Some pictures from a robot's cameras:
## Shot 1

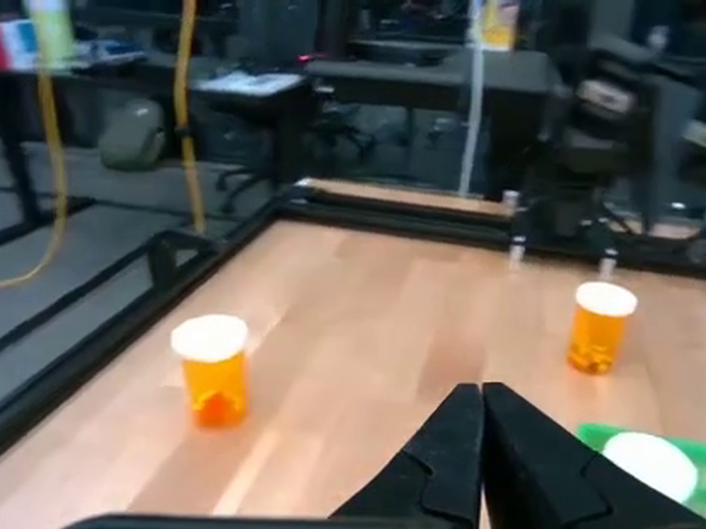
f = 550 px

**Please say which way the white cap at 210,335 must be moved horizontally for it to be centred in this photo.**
right

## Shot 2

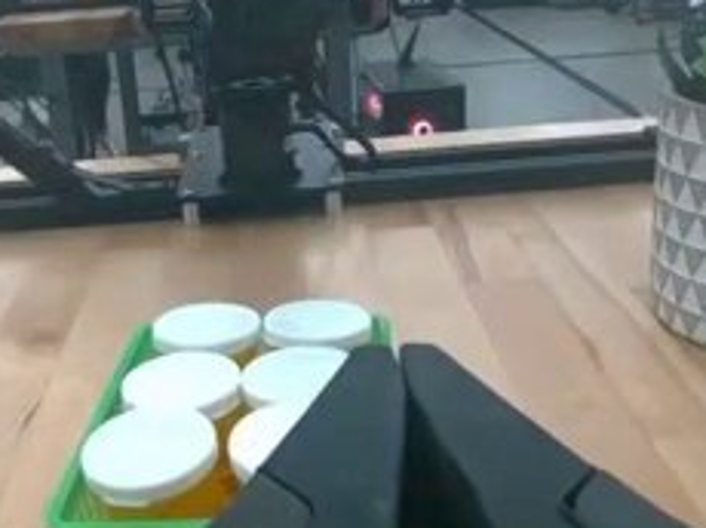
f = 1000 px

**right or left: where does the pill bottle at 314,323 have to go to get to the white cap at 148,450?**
left

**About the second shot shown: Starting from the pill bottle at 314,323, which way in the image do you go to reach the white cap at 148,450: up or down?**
down

